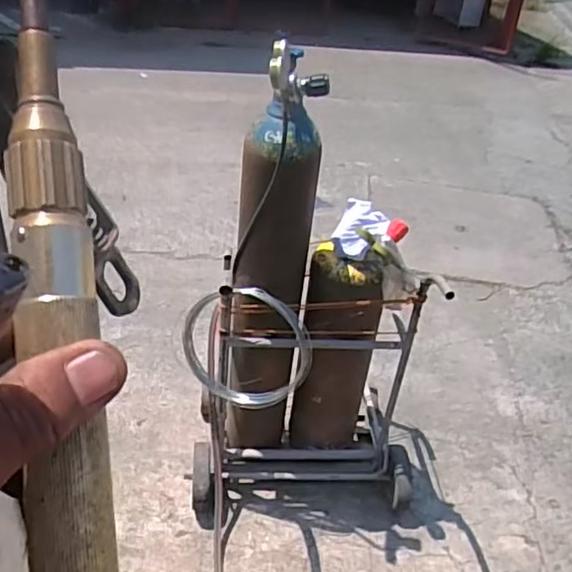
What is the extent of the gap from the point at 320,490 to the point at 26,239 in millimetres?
1978

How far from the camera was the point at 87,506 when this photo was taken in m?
0.189

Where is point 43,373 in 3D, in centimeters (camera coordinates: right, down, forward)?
(-7.0, 2.5, 17.5)

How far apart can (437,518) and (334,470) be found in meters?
0.385

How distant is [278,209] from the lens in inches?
61.02

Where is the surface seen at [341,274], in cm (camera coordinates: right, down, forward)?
(15.6, -3.4, 171.2)

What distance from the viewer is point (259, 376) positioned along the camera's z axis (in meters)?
1.846

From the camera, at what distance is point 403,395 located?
8.167ft

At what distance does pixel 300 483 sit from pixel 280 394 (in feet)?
1.257

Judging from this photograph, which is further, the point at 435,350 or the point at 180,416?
the point at 435,350

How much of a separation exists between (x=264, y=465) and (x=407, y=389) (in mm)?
810

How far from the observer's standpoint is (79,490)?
0.618ft

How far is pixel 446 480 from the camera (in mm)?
2157

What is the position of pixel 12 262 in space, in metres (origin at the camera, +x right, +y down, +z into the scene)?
(-0.065, -0.006, 0.143)

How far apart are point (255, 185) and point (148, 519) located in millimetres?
1133

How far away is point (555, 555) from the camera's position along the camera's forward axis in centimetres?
196.7

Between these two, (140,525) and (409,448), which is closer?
(140,525)

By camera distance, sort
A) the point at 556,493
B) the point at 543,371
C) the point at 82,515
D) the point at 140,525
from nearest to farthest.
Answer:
the point at 82,515 → the point at 140,525 → the point at 556,493 → the point at 543,371

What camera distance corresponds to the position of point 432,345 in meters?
2.728

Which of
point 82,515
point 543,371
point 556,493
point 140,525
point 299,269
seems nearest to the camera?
point 82,515

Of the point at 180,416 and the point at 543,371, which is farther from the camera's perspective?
the point at 543,371

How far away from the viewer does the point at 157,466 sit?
6.904ft

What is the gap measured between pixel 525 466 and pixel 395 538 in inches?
24.41
